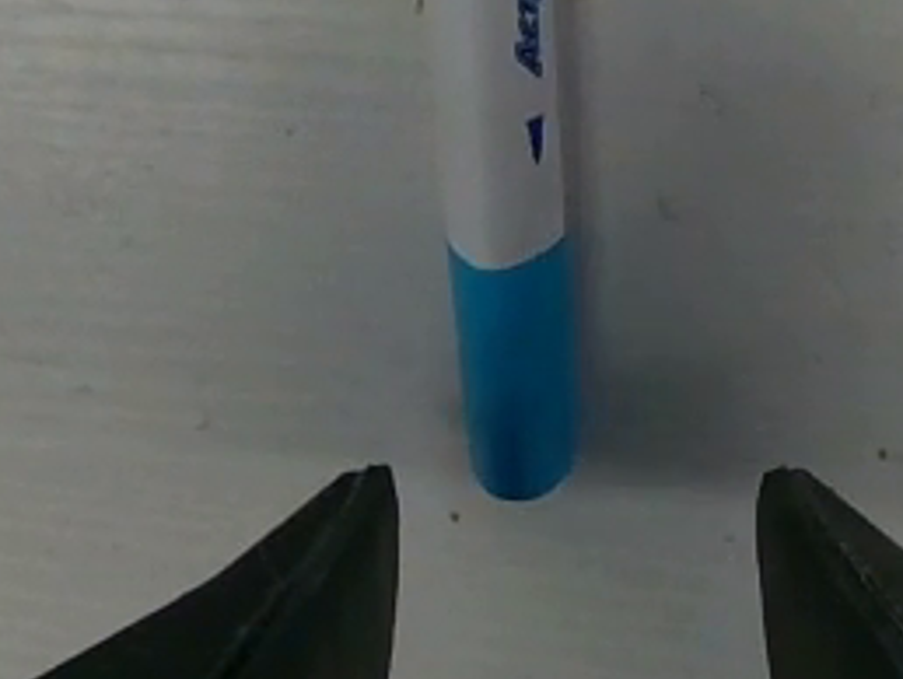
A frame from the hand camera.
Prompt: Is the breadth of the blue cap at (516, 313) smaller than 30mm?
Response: Yes

